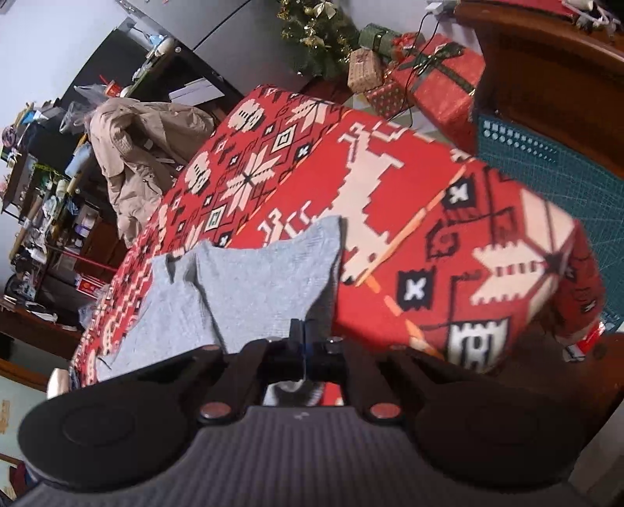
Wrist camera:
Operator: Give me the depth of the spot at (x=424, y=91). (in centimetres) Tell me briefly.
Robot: The distance from the camera to the spot at (x=424, y=91) is 61.9 cm.
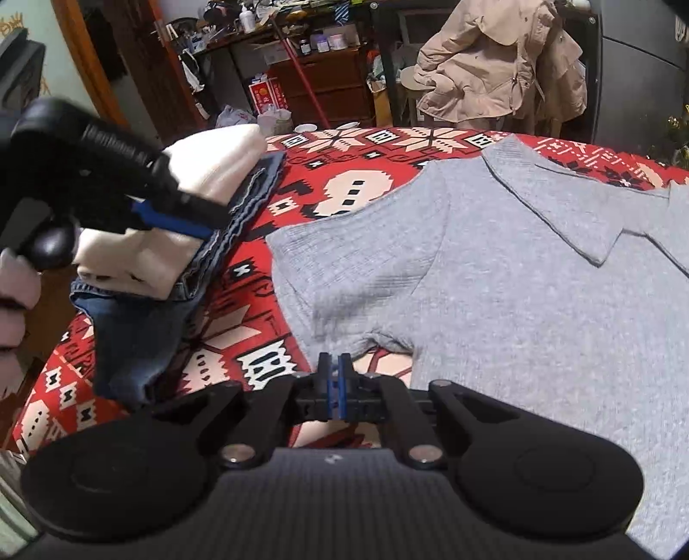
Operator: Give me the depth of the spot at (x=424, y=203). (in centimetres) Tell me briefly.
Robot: The distance from the camera to the spot at (x=424, y=203) is 26.3 cm.
